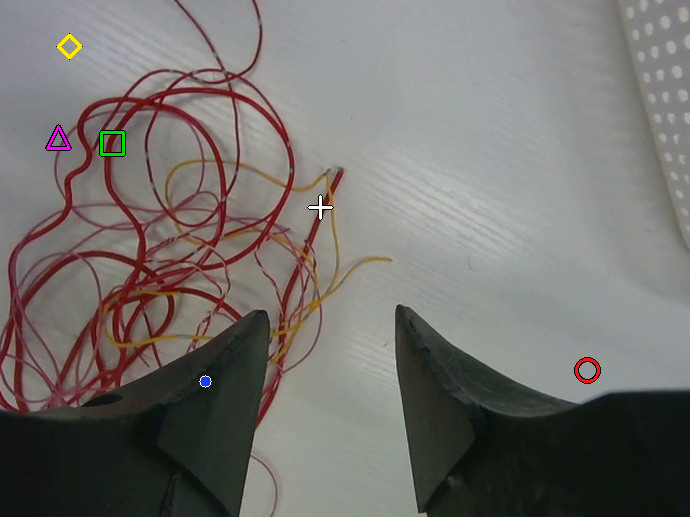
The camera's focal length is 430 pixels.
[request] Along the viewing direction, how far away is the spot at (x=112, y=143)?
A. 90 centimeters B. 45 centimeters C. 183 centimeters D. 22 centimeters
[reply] D.
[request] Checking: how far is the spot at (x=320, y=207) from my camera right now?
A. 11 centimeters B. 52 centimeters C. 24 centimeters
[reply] C.
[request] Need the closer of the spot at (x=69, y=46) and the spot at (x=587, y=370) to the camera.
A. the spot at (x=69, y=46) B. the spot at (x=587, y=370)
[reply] A.
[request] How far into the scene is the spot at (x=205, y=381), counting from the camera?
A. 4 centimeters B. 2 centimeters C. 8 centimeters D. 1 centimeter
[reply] C.
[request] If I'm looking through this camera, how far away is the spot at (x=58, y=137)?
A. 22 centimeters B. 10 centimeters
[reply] A.
